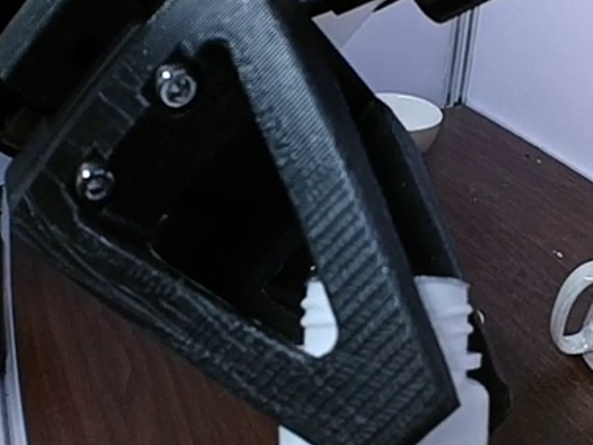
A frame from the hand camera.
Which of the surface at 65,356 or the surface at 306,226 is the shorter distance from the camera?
the surface at 306,226
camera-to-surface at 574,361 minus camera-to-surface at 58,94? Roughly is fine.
~30 centimeters
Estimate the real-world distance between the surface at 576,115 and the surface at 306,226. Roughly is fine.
~73 centimeters
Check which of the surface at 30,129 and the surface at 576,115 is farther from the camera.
the surface at 576,115
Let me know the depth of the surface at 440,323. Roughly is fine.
~7 centimeters
